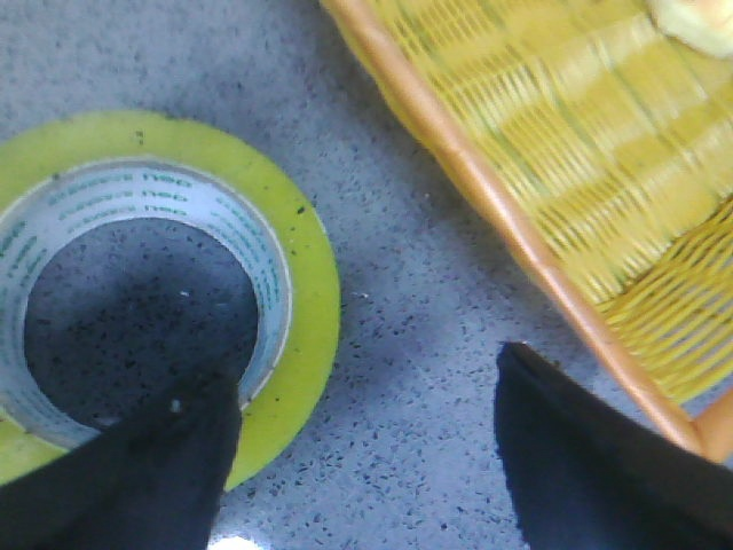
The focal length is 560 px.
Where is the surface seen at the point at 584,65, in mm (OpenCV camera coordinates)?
(109, -93, 285)

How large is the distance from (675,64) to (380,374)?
0.775 ft

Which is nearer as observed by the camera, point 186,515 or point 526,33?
point 186,515

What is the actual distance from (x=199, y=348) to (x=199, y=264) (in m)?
0.030

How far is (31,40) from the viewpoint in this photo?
0.670 ft

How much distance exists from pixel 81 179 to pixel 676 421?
19.2 cm

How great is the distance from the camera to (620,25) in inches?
11.82

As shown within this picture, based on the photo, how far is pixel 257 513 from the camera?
0.191 m

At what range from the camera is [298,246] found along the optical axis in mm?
169

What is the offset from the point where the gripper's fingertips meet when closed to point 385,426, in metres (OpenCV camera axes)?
(0.007, 0.033, 0.096)

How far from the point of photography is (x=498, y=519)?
219mm

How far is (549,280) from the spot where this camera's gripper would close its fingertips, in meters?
0.088

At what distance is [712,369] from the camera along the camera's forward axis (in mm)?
202

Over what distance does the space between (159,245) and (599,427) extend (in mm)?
163

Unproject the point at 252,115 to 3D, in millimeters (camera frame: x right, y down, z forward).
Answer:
(-46, -54, 225)

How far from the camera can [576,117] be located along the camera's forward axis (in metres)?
0.274

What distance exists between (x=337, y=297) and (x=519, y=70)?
16.2 centimetres

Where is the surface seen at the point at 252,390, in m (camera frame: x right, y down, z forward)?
(-0.032, 0.038, 0.156)

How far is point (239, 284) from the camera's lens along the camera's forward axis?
8.16 inches

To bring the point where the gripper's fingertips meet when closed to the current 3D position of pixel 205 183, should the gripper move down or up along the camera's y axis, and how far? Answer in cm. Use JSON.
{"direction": "up", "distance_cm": 5.4}

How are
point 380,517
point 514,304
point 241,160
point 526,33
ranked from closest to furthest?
point 241,160 → point 380,517 → point 514,304 → point 526,33

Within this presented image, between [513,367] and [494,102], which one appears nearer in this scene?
[513,367]

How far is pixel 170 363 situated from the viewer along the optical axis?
0.193 meters

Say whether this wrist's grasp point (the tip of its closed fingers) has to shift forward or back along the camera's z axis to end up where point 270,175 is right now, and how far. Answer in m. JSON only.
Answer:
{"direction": "forward", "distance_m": 0.054}

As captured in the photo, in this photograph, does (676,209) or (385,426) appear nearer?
(385,426)

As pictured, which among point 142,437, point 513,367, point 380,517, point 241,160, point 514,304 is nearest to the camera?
point 142,437
